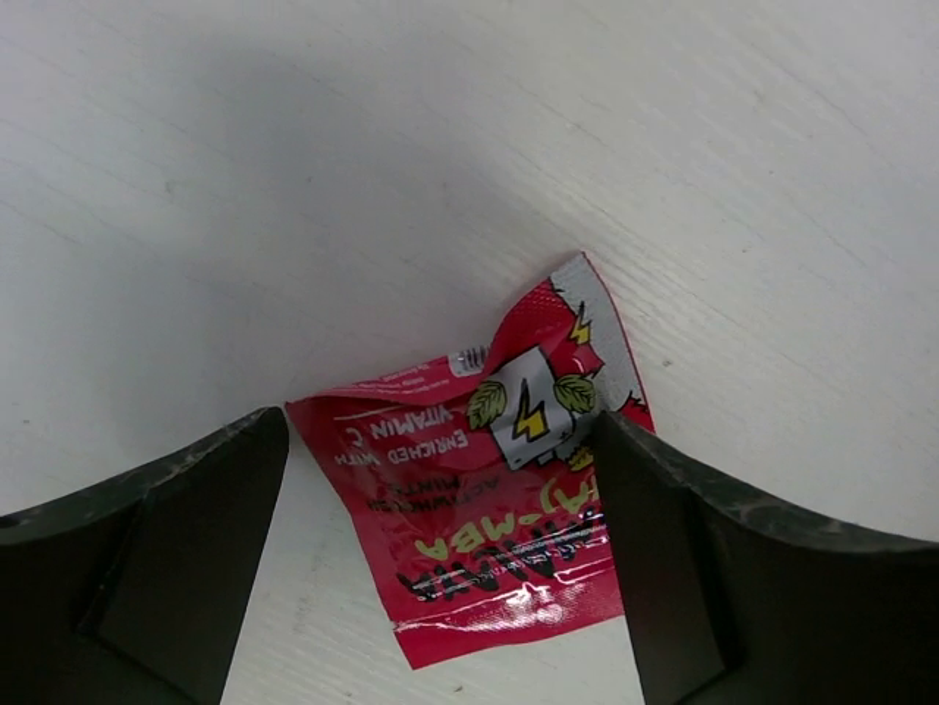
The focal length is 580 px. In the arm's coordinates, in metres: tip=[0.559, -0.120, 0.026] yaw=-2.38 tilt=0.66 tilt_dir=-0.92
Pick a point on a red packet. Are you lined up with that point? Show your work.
Red packet: pixel (458, 458)
Where the gripper would land if lowered straight down: (437, 422)
Error right in the picture ≈ 0.005 m
Error up in the picture ≈ -0.006 m
Picture right, in the arm's axes = (cos(yaw), sin(yaw)) = (cos(-2.38), sin(-2.38)) = (-0.724, -0.690)
Picture up, in the arm's axes = (-sin(yaw), cos(yaw)) = (0.690, -0.724)
Move = error right * picture right + error up * picture up = 0.005 * (-0.724, -0.690) + (-0.006) * (0.690, -0.724) = (-0.008, 0.001) m
Goal = tip + move = (0.559, -0.120) + (-0.008, 0.001) = (0.551, -0.119) m
Distance to move = sqrt((-0.008)^2 + 0.001^2) = 0.008 m
Lined up (within 0.02 m)? 0.008 < 0.02, so yes
